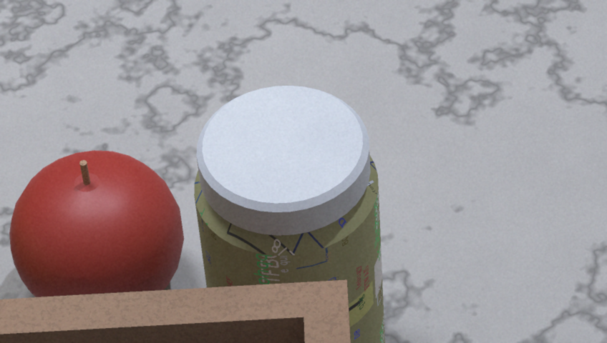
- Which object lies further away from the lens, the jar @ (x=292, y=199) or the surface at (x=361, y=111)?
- the surface at (x=361, y=111)
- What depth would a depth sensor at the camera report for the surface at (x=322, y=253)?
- approx. 69.7 centimeters
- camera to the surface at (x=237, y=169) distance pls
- approx. 69.2 centimeters
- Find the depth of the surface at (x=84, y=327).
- approx. 64.3 centimeters
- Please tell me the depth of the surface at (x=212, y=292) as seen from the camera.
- approx. 65.0 centimeters
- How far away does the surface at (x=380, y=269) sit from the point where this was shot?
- approx. 73.7 centimeters
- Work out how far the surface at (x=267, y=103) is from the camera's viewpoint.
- approx. 71.1 centimeters
